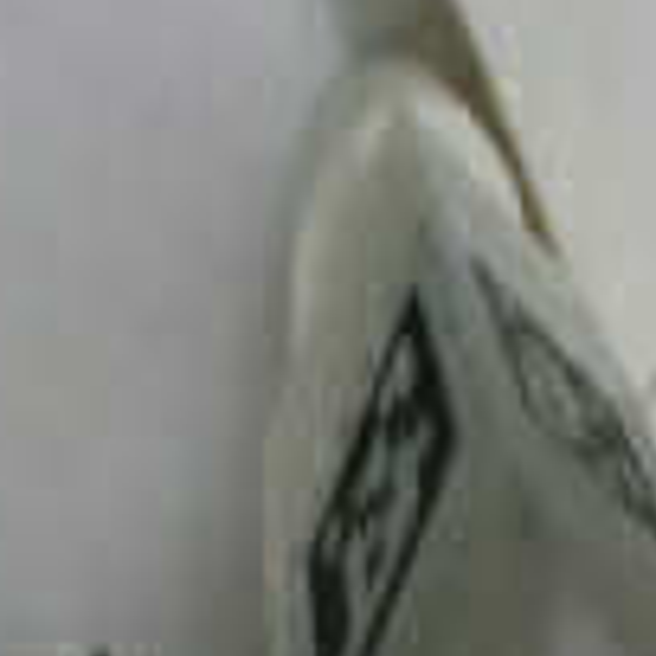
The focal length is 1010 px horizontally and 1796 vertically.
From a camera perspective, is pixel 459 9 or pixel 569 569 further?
pixel 459 9

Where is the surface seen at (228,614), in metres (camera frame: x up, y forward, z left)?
(-0.026, 0.170, 0.016)

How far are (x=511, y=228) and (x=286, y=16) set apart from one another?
0.158 ft

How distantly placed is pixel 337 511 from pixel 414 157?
0.03 m

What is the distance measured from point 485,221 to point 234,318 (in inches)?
2.31

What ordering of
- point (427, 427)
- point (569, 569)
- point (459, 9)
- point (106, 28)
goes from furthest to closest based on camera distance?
point (106, 28) > point (459, 9) > point (427, 427) > point (569, 569)

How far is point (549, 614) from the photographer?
0.07 meters

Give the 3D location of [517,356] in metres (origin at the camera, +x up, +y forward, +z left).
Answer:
(-0.002, 0.091, -0.017)

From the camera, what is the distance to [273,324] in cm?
16.3

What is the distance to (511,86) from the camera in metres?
0.13

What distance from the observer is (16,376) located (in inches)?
6.43

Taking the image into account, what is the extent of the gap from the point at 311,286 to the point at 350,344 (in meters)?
0.02

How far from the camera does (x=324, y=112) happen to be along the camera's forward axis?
6.06 inches

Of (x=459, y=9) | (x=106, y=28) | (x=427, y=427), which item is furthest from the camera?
(x=106, y=28)

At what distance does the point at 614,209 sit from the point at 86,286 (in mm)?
80

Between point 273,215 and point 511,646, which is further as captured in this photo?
point 273,215

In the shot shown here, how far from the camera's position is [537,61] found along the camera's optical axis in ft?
0.44

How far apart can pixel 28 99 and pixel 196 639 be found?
54 mm

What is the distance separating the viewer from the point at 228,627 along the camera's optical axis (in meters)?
0.17

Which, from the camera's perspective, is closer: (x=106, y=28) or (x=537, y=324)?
(x=537, y=324)

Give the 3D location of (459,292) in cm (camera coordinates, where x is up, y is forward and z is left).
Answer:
(0.2, 9.5, -1.2)

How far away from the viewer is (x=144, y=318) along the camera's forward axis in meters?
0.16

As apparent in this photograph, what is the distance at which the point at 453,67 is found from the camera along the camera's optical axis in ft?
0.52
